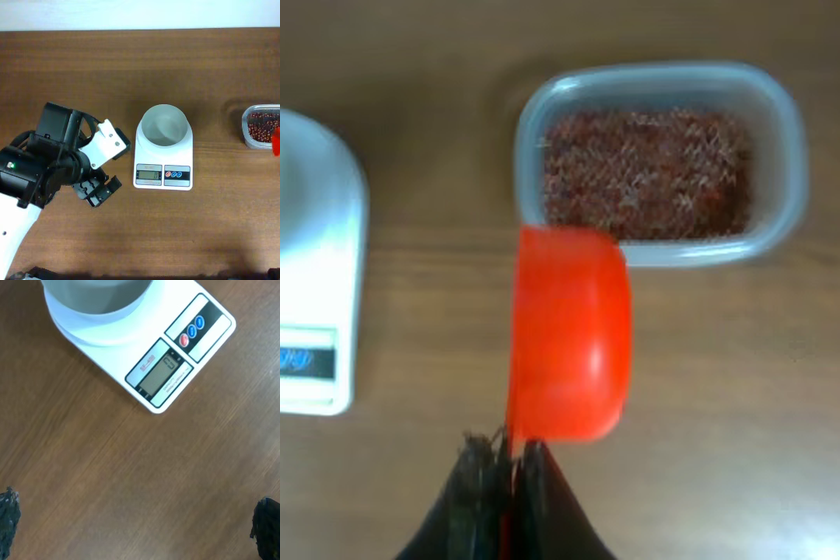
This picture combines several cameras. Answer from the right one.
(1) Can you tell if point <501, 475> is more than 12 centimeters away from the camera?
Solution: no
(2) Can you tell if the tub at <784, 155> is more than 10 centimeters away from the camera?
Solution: yes
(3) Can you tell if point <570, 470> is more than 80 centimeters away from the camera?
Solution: no
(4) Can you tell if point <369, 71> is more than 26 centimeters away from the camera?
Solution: yes
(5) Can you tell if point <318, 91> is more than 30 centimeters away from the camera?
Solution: yes
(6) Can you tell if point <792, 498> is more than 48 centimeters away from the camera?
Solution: no
